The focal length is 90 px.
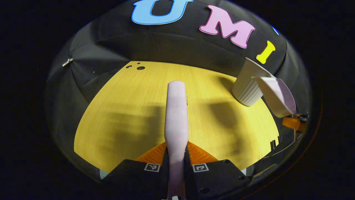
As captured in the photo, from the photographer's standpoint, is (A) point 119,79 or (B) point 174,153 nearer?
(B) point 174,153

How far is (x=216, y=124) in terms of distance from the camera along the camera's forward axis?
285 mm

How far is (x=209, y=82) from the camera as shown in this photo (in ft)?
1.527

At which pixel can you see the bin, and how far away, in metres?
(248, 85), 0.303 metres

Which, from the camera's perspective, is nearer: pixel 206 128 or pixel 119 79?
pixel 206 128

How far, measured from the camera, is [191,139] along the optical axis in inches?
9.34

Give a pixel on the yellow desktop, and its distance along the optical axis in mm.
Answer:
(124,111), 264 mm

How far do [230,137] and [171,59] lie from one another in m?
0.585

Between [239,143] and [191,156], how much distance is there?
26.5 centimetres

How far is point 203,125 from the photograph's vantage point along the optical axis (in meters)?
0.275

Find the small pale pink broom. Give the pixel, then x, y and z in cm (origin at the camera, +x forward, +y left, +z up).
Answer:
(176, 111), at (12.6, 0.1, -1.5)

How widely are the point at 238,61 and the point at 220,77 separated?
201mm

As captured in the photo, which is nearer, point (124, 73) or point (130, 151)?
point (130, 151)

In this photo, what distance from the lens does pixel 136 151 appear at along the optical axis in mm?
185

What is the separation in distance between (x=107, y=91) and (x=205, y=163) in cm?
44.2

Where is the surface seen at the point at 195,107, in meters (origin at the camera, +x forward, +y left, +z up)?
(0.327, -0.071, -0.026)

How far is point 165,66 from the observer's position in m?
0.527

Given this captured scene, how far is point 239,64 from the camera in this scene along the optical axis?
464 millimetres

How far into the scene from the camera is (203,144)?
0.227 m

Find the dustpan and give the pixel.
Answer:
(277,96)

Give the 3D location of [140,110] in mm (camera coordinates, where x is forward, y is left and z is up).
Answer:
(276, 123, -35)
